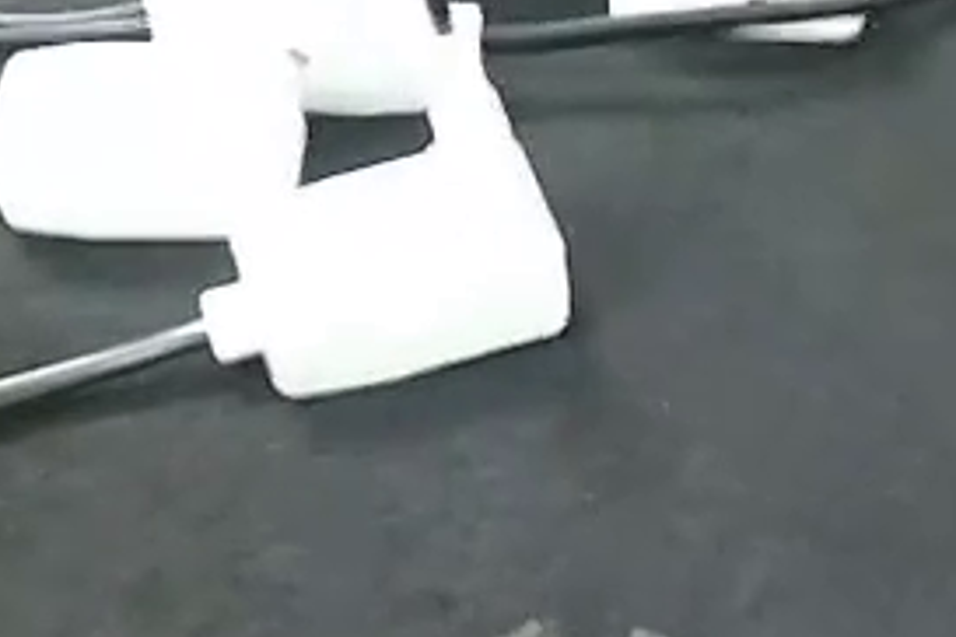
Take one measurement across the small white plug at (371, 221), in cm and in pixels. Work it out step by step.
Actual size ≈ 4.7 cm
Opposite edges: (239, 271), (527, 163)
Apparent size = √((527 − 239)² + (271 − 163)²) = 308 px
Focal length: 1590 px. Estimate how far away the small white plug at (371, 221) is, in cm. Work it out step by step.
Distance = focal length × actual size ÷ apparent size = 1590 × 4.7 ÷ 308 = 24.3 cm
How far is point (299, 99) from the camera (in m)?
0.268
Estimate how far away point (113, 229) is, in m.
0.260
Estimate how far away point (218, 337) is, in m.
0.242
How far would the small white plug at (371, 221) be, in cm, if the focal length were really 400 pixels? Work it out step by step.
Distance = focal length × actual size ÷ apparent size = 400 × 4.7 ÷ 308 = 6.1 cm
